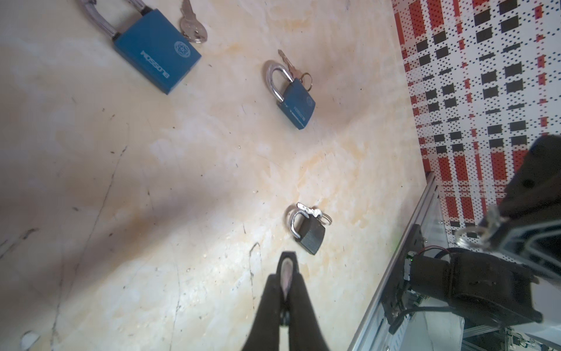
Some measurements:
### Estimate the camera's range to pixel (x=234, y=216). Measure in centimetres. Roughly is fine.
17 centimetres

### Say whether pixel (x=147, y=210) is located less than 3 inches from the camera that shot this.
No

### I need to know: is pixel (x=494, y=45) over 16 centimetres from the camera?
Yes

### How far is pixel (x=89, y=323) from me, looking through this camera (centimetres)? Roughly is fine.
11 centimetres

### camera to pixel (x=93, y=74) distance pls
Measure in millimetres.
114 millimetres

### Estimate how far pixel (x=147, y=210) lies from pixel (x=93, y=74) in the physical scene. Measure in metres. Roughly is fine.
0.08 metres

